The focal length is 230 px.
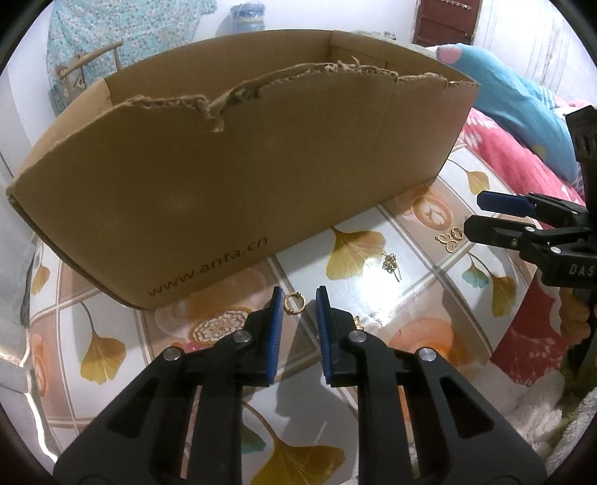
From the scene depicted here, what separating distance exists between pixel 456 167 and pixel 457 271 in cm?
14.5

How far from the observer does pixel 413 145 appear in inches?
5.25

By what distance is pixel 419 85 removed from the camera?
0.088 metres

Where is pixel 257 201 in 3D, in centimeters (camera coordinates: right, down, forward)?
(-1.9, -1.6, 10.0)

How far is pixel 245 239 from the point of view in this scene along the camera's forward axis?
0.117m

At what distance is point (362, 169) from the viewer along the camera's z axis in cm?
12.4

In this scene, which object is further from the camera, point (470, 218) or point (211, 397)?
point (470, 218)

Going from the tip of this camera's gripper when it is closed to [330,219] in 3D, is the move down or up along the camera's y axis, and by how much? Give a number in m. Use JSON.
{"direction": "up", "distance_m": 0.047}

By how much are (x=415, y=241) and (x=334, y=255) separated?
2.58 inches

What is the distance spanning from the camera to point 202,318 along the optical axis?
0.394 ft

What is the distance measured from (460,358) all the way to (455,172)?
0.201m

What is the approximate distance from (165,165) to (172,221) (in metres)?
0.026

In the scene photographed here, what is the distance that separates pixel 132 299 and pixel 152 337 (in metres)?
0.028

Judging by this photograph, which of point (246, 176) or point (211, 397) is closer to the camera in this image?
point (211, 397)

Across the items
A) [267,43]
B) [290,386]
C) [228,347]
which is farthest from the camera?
[267,43]

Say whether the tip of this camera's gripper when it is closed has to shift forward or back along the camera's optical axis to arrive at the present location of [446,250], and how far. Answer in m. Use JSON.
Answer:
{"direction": "forward", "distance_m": 0.024}

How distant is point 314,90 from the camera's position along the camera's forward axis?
0.068 metres

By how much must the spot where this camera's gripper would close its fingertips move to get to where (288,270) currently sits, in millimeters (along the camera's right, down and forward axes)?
(-7, -15, 11)

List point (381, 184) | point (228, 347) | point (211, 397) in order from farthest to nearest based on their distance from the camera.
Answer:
point (381, 184) > point (228, 347) > point (211, 397)

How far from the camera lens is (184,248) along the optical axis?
0.095m

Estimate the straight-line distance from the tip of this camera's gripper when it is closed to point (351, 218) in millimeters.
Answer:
73

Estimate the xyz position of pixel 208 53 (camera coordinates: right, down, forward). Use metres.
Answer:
(-0.103, -0.205, 0.178)

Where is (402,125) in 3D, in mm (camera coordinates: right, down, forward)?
(57, -64, 109)

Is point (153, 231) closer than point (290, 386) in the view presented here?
Yes

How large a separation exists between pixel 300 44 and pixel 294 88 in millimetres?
255

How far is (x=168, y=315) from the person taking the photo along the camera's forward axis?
11.9 centimetres

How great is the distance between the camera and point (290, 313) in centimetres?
12.6
